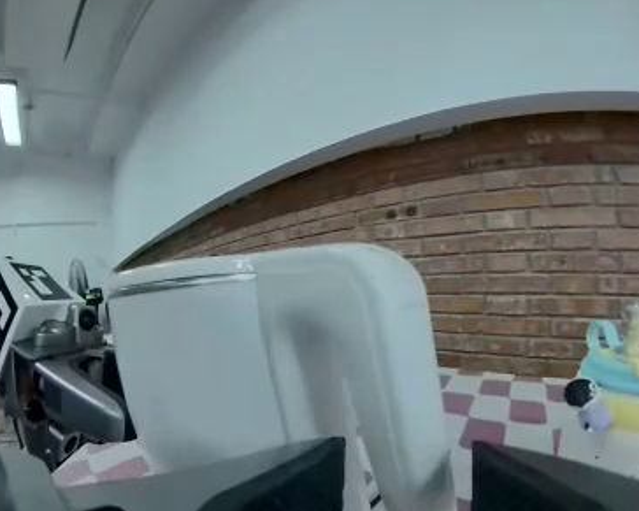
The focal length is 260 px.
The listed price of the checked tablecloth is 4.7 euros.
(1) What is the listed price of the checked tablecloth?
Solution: The listed price of the checked tablecloth is 4.7 euros.
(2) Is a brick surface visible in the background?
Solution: Yes, a brick surface is visible in the background.
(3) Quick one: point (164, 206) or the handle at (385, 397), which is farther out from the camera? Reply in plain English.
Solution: In this photo, of the handle at (385, 397) and point (164, 206), the more distant one is point (164, 206).
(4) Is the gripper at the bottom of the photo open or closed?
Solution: The gripper is open.
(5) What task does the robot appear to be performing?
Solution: The robot appears to be grasping a white container by its handle.
